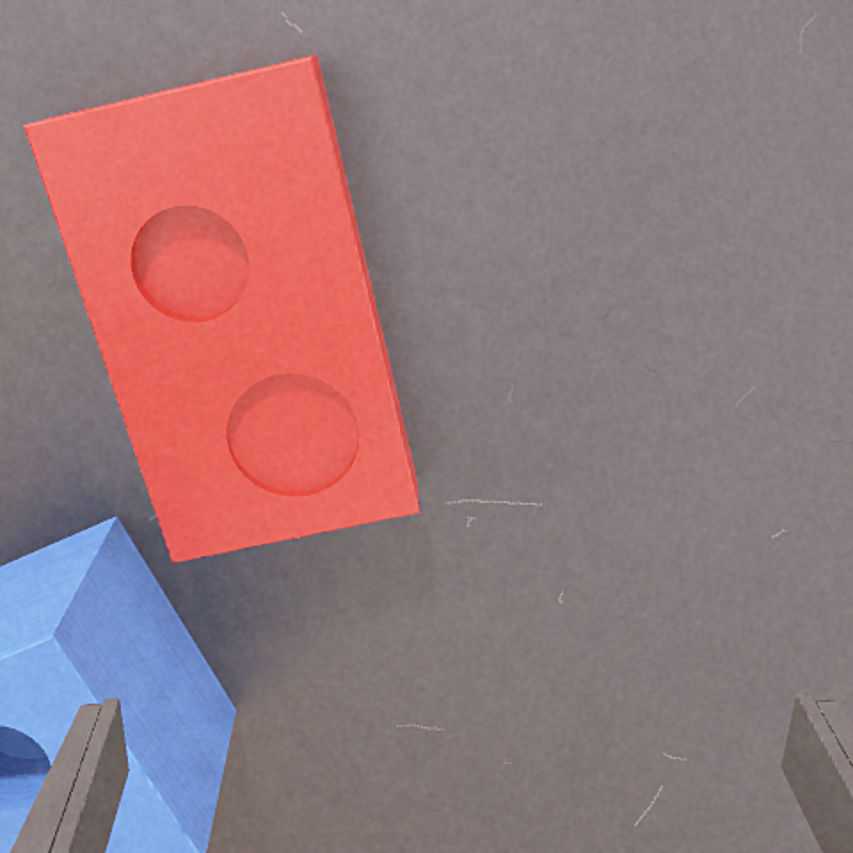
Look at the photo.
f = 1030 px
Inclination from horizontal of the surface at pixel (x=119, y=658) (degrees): 90°
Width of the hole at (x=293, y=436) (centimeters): 3.2 cm
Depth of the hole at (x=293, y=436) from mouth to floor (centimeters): 0.3 cm
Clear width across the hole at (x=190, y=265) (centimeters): 2.7 cm
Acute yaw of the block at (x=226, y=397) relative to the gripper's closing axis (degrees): 77°
